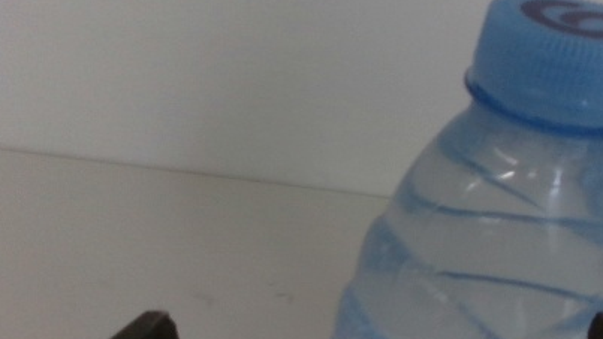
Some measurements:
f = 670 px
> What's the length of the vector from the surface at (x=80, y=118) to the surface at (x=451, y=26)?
My estimate is 19.7 cm.
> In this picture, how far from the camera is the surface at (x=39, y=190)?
Roughly 35.0 cm.
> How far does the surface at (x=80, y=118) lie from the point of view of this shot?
Somewhere near 36.4 cm.
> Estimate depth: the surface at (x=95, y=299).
Estimated at 28.7 cm.
